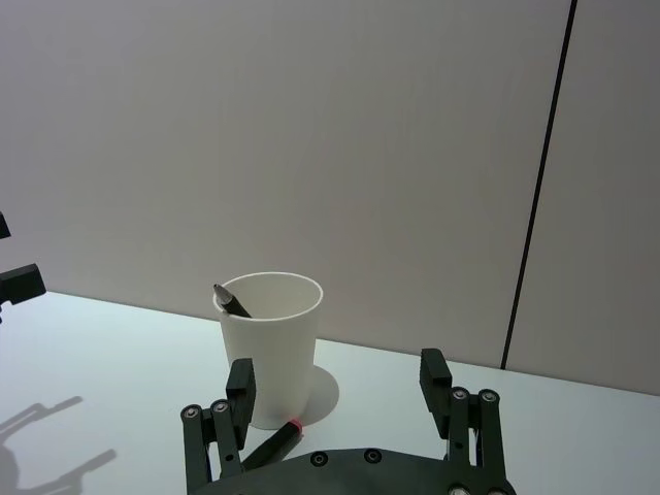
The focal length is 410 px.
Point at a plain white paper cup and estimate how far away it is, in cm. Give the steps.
Location: (283, 301)
Edge pixels: (261, 272), (298, 417)
Apparent size = sqrt((298 - 261)**2 + (417 - 272)**2) = 150 px
Actual size ~ 13.3 cm
Depth = focal length * actual size / apparent size = 410 * 13.3 / 150 = 36.4 cm
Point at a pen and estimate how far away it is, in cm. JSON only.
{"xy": [228, 299], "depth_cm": 31.2}
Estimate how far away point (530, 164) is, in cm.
35.2
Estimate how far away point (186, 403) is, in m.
0.389
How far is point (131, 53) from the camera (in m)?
0.423
